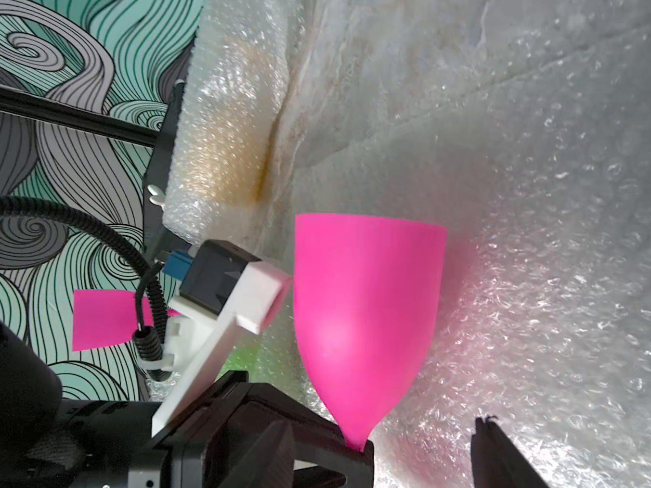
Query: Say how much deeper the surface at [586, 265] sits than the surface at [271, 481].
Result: 0.051 metres
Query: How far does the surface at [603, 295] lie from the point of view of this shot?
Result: 0.130 metres
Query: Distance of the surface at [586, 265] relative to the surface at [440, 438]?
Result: 0.127 metres
